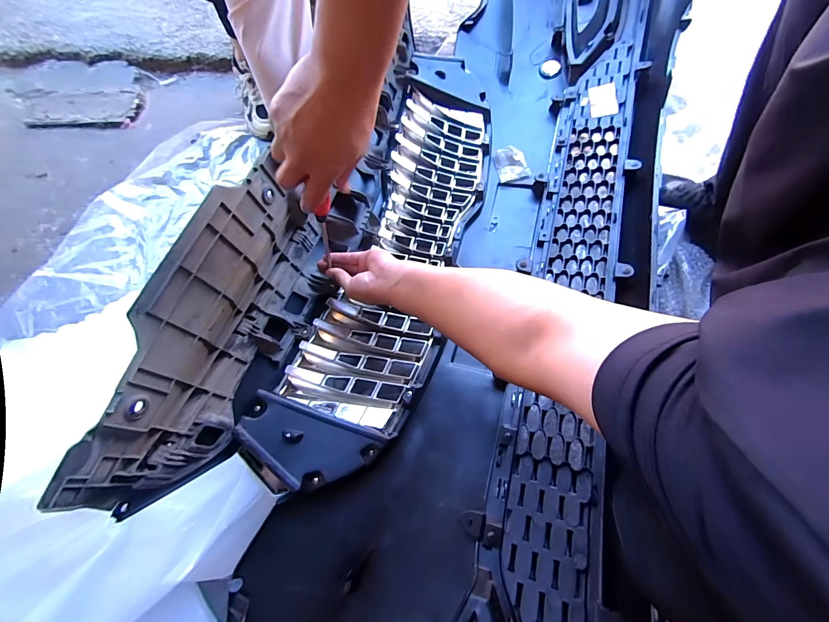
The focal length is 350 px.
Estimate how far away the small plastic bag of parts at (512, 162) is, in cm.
73.1
